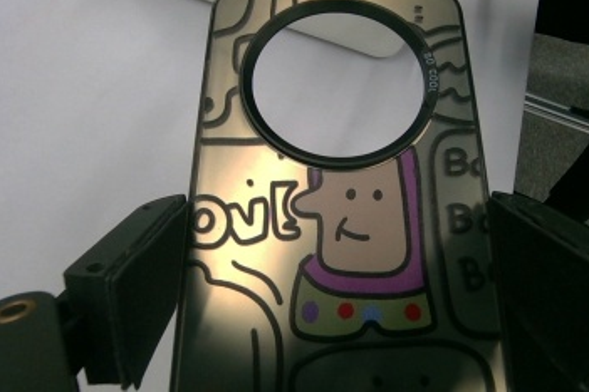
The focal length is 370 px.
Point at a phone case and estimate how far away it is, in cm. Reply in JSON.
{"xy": [339, 300], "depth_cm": 8.0}
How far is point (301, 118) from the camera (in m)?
0.26
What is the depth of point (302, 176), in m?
0.09
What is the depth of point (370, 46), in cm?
28.3
